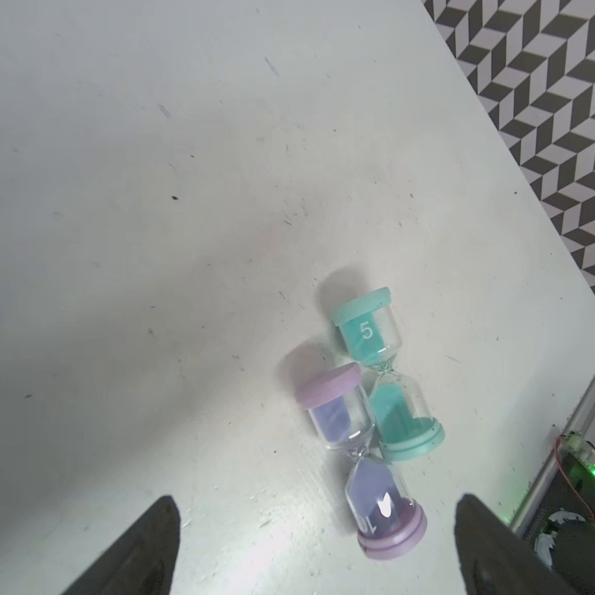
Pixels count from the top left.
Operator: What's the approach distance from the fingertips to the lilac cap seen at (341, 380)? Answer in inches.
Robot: 4.1
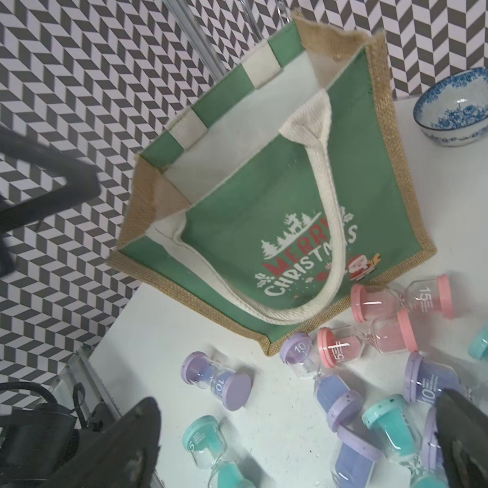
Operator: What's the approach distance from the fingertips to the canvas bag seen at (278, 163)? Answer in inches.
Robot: 5.6
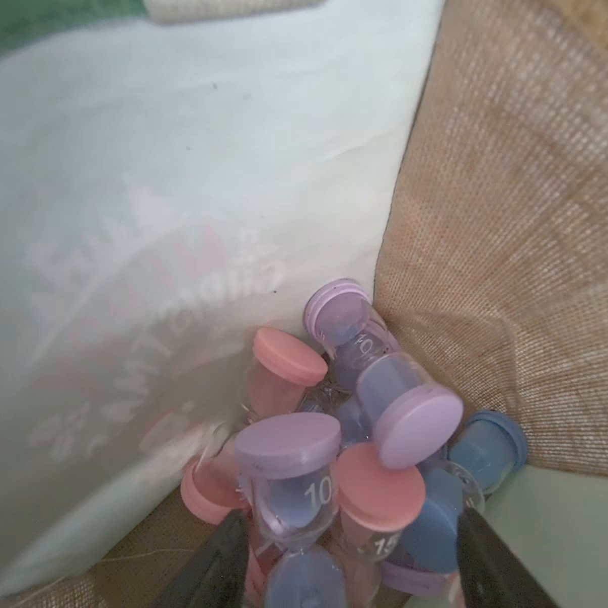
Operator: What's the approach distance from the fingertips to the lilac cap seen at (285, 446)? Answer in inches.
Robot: 1.4
